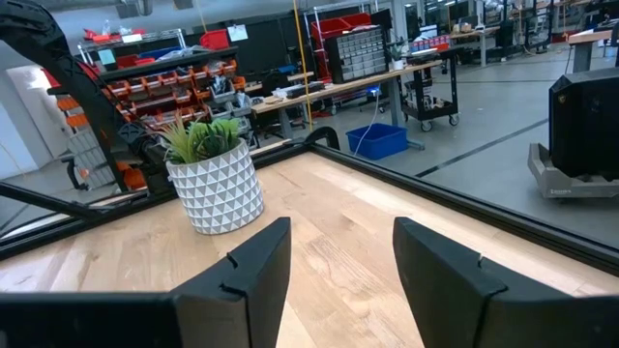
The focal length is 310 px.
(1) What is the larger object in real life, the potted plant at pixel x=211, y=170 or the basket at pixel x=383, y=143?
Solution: basket
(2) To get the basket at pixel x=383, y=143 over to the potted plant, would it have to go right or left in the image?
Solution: left
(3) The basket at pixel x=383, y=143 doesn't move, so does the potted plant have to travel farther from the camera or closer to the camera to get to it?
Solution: farther
